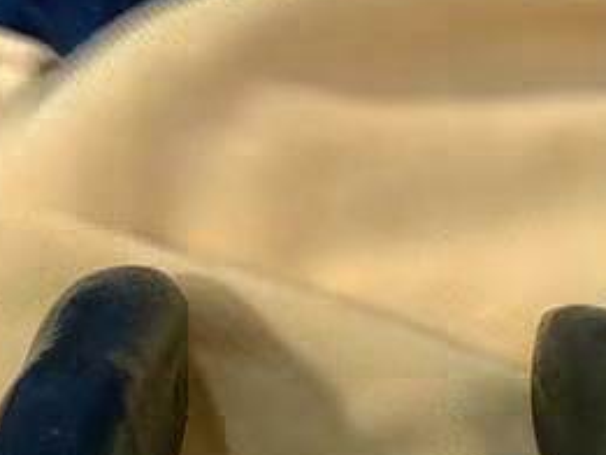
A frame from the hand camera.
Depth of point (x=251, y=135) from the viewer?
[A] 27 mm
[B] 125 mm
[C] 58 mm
B
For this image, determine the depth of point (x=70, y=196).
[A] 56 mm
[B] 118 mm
B
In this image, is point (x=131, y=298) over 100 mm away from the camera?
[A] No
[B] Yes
A
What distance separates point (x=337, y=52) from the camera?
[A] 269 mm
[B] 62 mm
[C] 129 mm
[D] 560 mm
C
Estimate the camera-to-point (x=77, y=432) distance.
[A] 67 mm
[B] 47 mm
A
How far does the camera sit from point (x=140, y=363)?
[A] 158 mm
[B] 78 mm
B
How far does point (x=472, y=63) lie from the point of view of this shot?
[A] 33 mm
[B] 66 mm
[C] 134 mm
C
